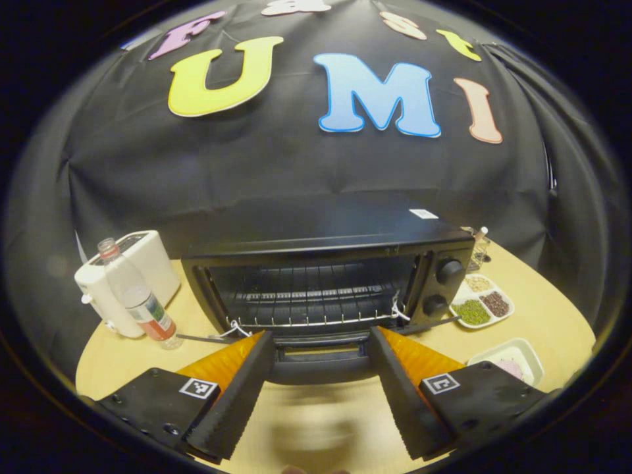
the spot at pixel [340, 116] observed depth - 44.3 centimetres
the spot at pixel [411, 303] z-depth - 25.7 centimetres
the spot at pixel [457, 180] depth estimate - 52.7 centimetres
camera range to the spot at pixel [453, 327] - 28.8 centimetres
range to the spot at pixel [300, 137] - 46.0 centimetres
